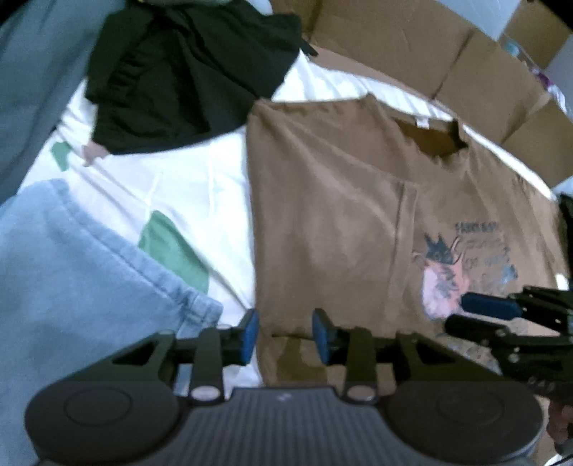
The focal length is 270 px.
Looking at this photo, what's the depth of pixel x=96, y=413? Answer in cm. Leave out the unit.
4.4

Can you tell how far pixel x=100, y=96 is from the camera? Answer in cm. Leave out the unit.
19.7

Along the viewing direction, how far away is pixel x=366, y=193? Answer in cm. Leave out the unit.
24.6

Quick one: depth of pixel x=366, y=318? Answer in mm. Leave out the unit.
203

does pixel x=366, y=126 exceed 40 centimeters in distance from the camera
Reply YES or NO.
NO

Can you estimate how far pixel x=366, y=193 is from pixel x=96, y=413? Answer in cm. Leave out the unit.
25.7

